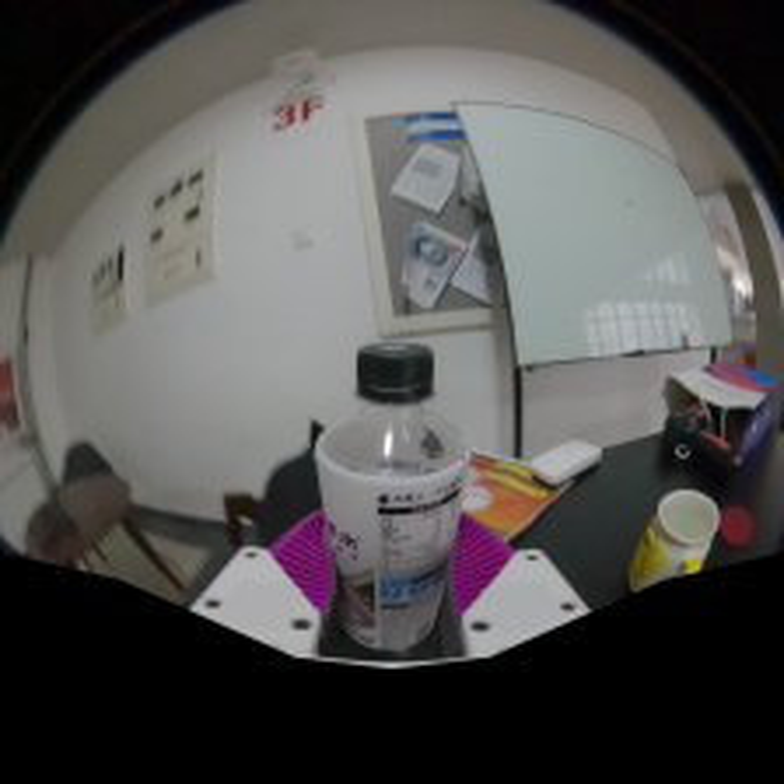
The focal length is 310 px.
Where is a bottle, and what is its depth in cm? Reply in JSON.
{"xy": [393, 470], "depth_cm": 9.1}
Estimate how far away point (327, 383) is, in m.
1.23
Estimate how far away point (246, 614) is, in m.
0.06
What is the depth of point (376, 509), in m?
0.09
